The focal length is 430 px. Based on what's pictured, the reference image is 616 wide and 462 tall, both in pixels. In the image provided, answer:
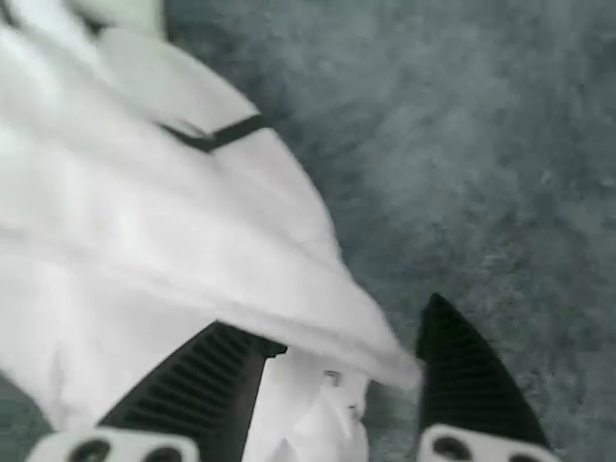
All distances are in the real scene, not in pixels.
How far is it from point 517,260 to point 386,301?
0.144 ft

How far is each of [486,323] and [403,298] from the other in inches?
1.17

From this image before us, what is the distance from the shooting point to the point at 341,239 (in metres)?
0.137

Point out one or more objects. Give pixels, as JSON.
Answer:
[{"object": "white shirt", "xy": [143, 221]}]

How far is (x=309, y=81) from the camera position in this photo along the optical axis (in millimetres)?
124

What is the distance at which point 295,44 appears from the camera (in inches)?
4.79

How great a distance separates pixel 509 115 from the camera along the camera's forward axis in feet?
0.418

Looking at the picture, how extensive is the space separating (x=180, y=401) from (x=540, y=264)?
0.378 ft

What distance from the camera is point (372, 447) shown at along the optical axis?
0.522ft

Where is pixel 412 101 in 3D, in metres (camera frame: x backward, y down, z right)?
(-0.126, -0.038, 0.028)

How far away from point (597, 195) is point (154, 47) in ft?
0.454

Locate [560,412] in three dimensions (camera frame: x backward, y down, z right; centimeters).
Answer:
(-15.7, 6.5, 8.8)

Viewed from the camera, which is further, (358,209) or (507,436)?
(358,209)

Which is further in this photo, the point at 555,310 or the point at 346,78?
the point at 555,310

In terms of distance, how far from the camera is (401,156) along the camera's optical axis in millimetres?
131

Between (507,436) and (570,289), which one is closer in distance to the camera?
(507,436)

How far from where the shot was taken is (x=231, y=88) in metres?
0.125

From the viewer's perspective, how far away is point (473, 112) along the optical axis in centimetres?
12.7
